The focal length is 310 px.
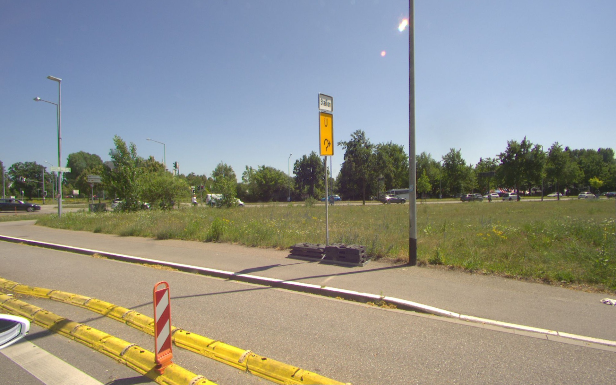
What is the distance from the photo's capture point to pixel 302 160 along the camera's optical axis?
2767 inches

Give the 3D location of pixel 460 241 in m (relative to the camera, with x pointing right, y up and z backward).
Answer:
(4.23, -1.14, -8.73)

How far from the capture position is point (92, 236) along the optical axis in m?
11.7

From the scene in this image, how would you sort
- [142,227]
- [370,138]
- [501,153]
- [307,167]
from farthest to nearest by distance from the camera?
1. [307,167]
2. [501,153]
3. [370,138]
4. [142,227]

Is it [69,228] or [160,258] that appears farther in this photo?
[69,228]

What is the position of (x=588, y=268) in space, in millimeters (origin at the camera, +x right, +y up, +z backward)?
(5084, -1226, -5723)

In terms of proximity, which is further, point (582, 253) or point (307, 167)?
point (307, 167)

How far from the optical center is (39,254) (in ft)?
28.7

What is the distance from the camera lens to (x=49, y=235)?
484 inches

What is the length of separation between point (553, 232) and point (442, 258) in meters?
4.88

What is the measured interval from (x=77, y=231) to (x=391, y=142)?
68.6 meters

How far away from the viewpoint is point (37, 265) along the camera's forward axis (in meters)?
7.27

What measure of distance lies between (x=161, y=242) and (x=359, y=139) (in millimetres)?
39380

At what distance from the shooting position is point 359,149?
147ft

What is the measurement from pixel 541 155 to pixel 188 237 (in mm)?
60025

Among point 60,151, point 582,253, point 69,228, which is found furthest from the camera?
point 60,151

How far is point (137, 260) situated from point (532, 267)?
8.63 meters

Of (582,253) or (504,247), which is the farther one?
(504,247)

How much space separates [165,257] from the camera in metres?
7.79

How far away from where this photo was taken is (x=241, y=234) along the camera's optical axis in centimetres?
984

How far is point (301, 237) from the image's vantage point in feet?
30.6

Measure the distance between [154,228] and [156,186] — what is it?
48.4 ft

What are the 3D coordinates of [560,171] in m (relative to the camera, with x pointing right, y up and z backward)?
(44.57, 4.57, -55.68)
